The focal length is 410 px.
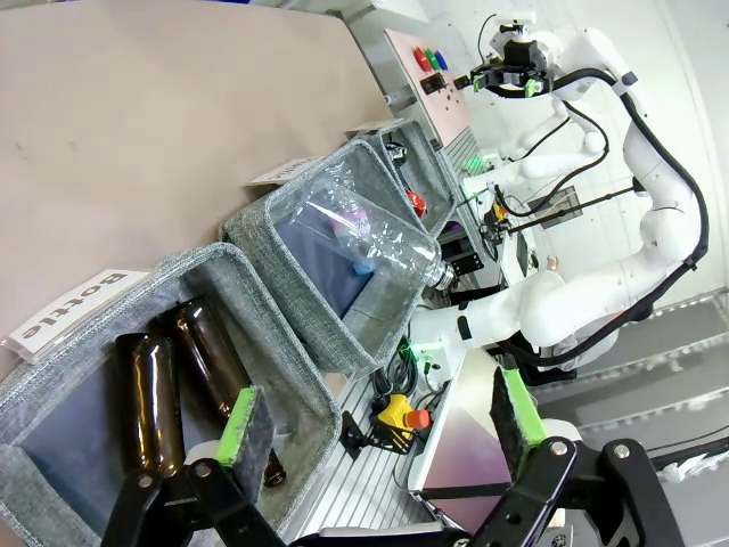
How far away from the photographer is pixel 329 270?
592mm

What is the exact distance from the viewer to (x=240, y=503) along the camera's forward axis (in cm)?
8.4

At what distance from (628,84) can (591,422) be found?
2769mm

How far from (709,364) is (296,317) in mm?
3326

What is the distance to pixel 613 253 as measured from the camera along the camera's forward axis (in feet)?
9.577

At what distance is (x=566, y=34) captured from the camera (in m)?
2.368

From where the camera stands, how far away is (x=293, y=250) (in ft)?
1.759

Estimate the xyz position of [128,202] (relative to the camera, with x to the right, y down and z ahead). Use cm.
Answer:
(-23.0, -7.5, 35.0)

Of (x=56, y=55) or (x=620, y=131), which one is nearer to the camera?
(x=56, y=55)

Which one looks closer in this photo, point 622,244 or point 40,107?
point 40,107

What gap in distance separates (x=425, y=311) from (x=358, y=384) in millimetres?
303

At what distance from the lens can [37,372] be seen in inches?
7.22

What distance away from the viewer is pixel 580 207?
2.074 m

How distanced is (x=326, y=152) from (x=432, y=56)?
1.661 m

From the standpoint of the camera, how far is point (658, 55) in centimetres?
208.2

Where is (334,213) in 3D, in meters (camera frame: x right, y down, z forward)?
(-0.043, -0.091, 0.570)

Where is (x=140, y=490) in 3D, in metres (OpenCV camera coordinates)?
(-0.057, 0.054, 0.085)

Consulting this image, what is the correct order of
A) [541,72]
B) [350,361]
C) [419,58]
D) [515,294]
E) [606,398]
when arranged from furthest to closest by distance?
[606,398] → [419,58] → [515,294] → [541,72] → [350,361]

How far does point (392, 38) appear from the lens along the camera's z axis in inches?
63.52

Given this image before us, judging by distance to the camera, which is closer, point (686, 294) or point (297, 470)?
point (297, 470)

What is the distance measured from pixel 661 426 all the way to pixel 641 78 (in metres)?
2.479

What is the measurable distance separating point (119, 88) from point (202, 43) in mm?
179

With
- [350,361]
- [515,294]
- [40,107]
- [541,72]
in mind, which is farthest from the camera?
[515,294]
